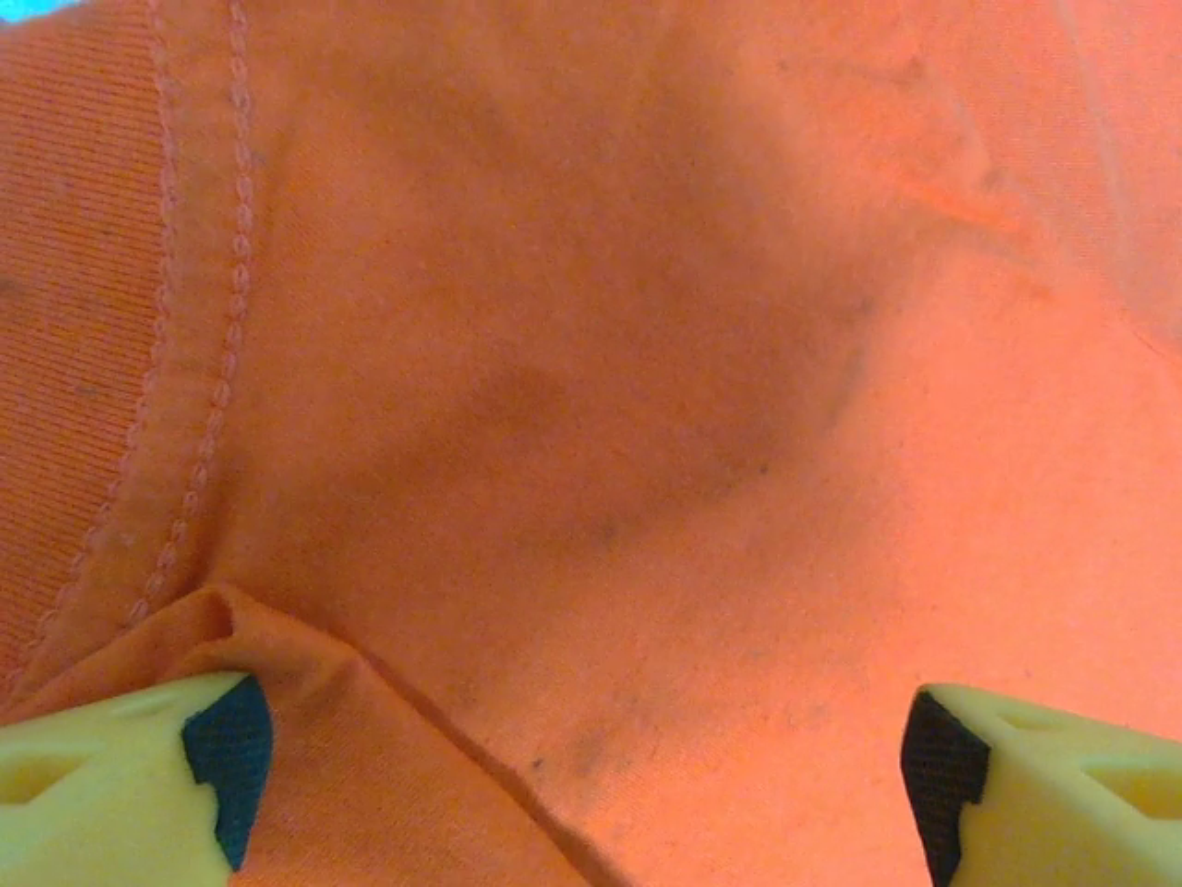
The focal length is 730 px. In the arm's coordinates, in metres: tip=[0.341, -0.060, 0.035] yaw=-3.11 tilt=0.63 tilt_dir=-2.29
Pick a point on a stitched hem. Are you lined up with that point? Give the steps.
Stitched hem: pixel (194, 370)
Going straight down, the gripper lands at: (518, 665)
Gap right in the picture: about -0.046 m
Gap up in the picture: about 0.044 m
Picture right, in the arm's axes = (cos(yaw), sin(yaw)) = (cos(-3.11), sin(-3.11)) = (-1.000, -0.032)
Picture up, in the arm's axes = (-sin(yaw), cos(yaw)) = (0.032, -1.000)
Move = gap right * picture right + gap up * picture up = -0.046 * (-1.000, -0.032) + 0.044 * (0.032, -1.000) = (0.047, -0.043) m
Goal = tip + move = (0.341, -0.060) + (0.047, -0.043) = (0.388, -0.103) m
Distance to move = sqrt(0.047^2 + (-0.043)^2) = 0.064 m
Lined up (within 0.02 m)? 0.064 >= 0.02, so no
